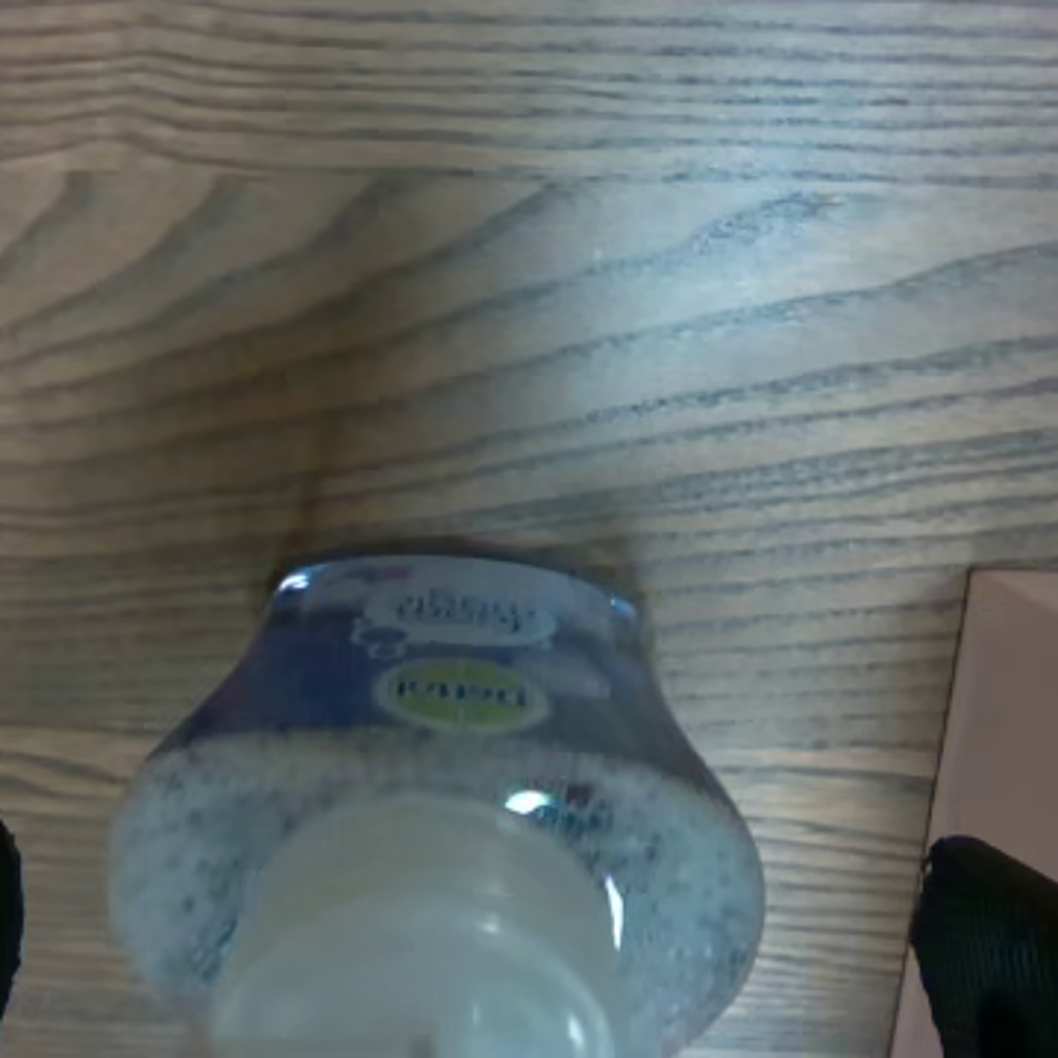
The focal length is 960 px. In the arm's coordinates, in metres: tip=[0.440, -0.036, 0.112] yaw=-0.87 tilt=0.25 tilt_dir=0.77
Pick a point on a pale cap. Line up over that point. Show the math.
Pale cap: pixel (427, 853)
Going straight down, the gripper lands at: (467, 870)
Gap right in the image ≈ -0.004 m
Gap up in the image ≈ 0.002 m
Image right, in the arm's axes = (cos(yaw), sin(yaw)) = (cos(-0.87), sin(-0.87)) = (0.645, -0.764)
Image up, in the arm's axes = (-sin(yaw), cos(yaw)) = (0.764, 0.645)
Move = gap right × image right + gap up × image up = -0.004 × (0.645, -0.764) + 0.002 × (0.764, 0.645) = (-0.001, 0.004) m
New position = tip + move = (0.440, -0.036) + (-0.001, 0.004) = (0.439, -0.032) m
Distance to move = √((-0.001)² + 0.004²) = 0.004 m
Lined up before the move (within 0.02 m)? 0.004 < 0.02, so yes
